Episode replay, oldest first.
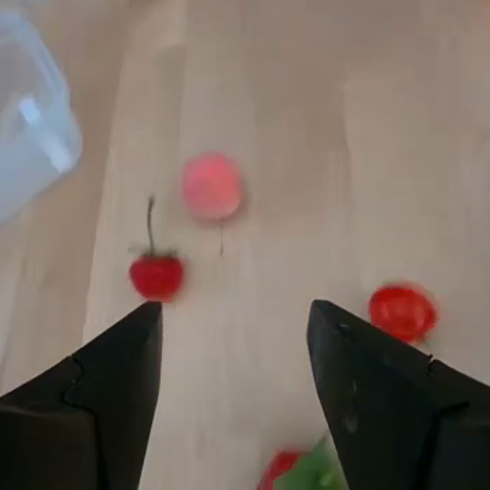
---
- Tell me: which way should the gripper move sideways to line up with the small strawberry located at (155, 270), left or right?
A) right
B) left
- B
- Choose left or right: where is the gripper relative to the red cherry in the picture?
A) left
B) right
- A
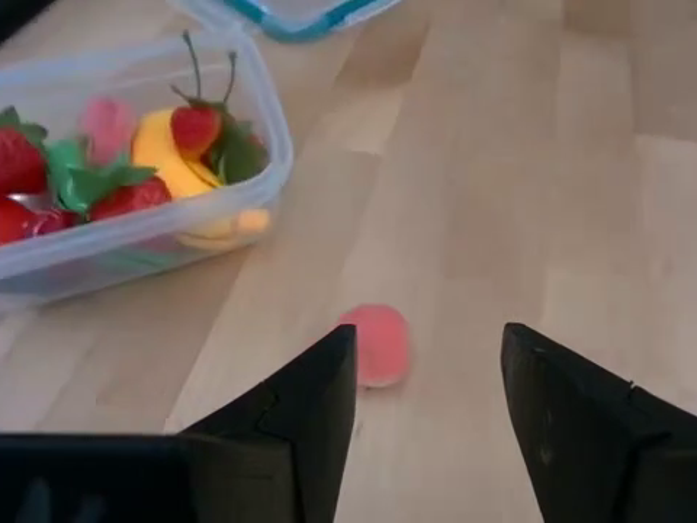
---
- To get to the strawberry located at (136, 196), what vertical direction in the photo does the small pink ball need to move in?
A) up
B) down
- A
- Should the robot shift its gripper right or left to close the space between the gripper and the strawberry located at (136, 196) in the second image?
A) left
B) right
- A
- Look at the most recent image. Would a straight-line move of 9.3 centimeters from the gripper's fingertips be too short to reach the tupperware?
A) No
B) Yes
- B
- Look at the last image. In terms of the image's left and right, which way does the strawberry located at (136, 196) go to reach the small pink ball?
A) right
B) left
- A
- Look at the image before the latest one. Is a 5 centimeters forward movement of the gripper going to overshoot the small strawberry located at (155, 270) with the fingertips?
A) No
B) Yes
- A
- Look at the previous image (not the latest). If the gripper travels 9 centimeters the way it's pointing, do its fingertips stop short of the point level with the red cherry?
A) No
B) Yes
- A
